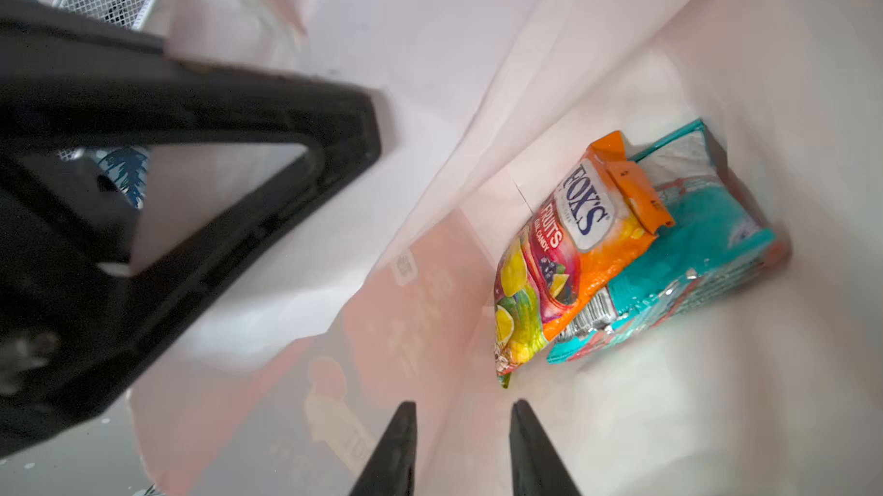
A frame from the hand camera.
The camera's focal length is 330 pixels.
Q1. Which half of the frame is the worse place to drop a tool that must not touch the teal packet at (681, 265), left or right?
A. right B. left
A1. A

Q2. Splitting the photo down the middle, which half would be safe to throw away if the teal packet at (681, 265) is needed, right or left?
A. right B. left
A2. B

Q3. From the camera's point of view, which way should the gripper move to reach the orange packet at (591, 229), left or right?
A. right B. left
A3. A

